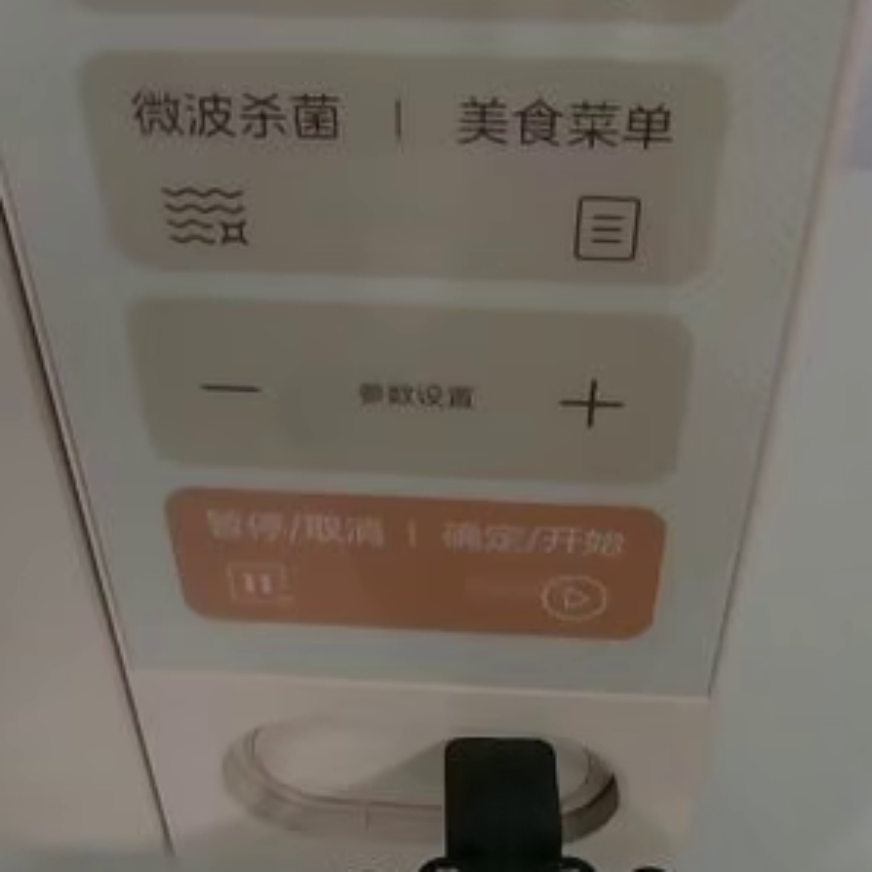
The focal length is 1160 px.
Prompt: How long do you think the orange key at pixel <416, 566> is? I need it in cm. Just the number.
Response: 6

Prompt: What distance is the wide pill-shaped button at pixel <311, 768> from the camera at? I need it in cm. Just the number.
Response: 17

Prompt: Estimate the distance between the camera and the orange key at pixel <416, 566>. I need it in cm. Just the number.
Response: 14

